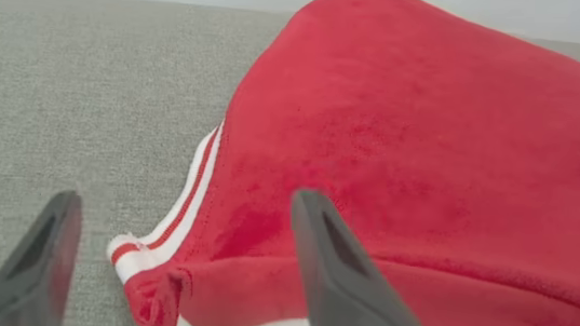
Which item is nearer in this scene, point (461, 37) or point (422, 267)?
point (422, 267)

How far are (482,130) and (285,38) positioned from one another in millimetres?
101

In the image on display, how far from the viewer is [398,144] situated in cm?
24.4

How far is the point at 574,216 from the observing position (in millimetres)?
250

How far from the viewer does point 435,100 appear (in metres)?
0.264

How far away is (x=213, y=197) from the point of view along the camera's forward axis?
7.82 inches

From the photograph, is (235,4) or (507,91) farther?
(235,4)

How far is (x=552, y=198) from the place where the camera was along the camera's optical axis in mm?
256

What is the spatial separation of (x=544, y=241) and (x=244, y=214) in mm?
126

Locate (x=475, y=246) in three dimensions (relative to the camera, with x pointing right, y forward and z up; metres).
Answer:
(0.072, 0.224, -0.034)

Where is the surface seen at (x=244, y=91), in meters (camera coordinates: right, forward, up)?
(-0.020, 0.232, 0.031)

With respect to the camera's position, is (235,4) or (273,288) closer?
(273,288)

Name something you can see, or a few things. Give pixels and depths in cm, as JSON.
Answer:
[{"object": "garment", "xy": [514, 181], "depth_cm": 25.6}]

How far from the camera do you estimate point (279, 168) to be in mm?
214

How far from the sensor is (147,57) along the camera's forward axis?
32.0 centimetres

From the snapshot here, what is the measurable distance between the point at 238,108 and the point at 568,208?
15.1 centimetres

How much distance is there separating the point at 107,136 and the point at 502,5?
57.4cm

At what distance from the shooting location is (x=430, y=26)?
0.285 m
